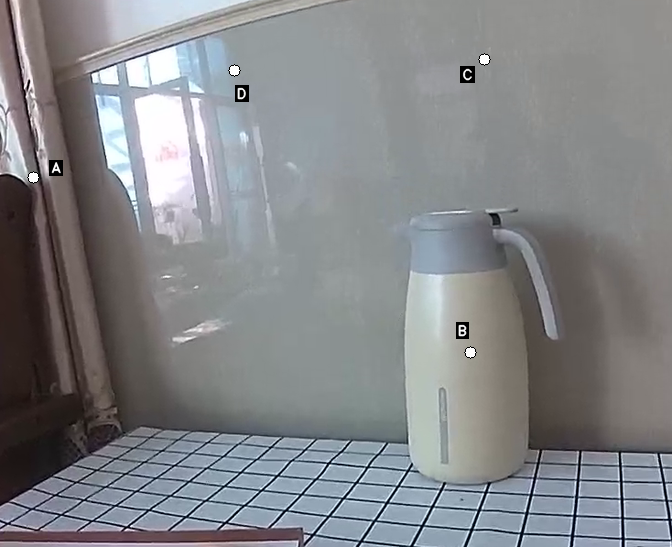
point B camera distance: 26.5 inches
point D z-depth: 34.8 inches
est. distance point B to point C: 13.6 inches
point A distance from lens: 37.4 inches
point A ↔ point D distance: 13.5 inches
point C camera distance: 30.2 inches
